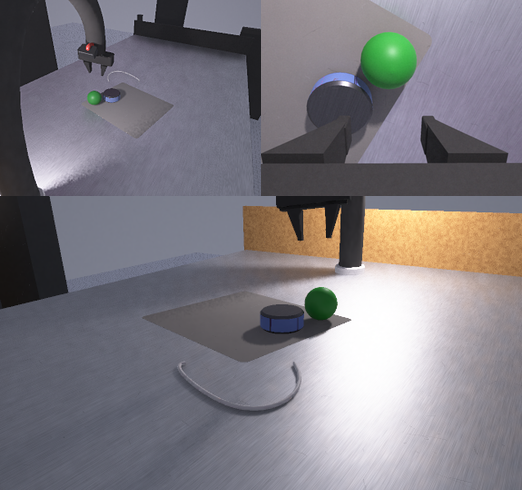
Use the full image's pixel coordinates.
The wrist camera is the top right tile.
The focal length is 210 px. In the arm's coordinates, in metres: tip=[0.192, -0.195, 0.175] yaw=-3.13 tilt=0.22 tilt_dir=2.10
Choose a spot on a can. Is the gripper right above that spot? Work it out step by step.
Can: pixel (340, 100)
Spot straight below the gripper: (376, 72)
Gap right in the picture ≈ -0.045 m
Gap up in the picture ≈ -0.047 m
Picture right, in the arm's axes = (cos(yaw), sin(yaw)) = (cos(-3.13), sin(-3.13)) = (-1.000, -0.012)
Picture up, in the arm's axes = (-sin(yaw), cos(yaw)) = (0.012, -1.000)
Move = gap right * picture right + gap up * picture up = -0.045 * (-1.000, -0.012) + (-0.047) * (0.012, -1.000) = (0.044, 0.048) m
Goal = tip + move = (0.192, -0.195) + (0.044, 0.048) = (0.236, -0.147) m
Length of the move = sqrt(0.044^2 + 0.048^2) = 0.065 m
Lined up (within 0.02 m)? 0.065 >= 0.02, so no
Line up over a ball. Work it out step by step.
Ball: pixel (388, 60)
Spot straight below the gripper: (376, 72)
Gap right in the picture ≈ 0.013 m
Gap up in the picture ≈ 0.014 m
Picture right, in the arm's axes = (cos(yaw), sin(yaw)) = (cos(-3.13), sin(-3.13)) = (-1.000, -0.012)
Picture up, in the arm's axes = (-sin(yaw), cos(yaw)) = (0.012, -1.000)
Move = gap right * picture right + gap up * picture up = 0.013 * (-1.000, -0.012) + 0.014 * (0.012, -1.000) = (-0.013, -0.014) m
Goal = tip + move = (0.192, -0.195) + (-0.013, -0.014) = (0.179, -0.209) m
Length of the move = sqrt((-0.013)^2 + (-0.014)^2) = 0.019 m
Already lined up (within 0.02 m)? 0.019 < 0.02, so yes
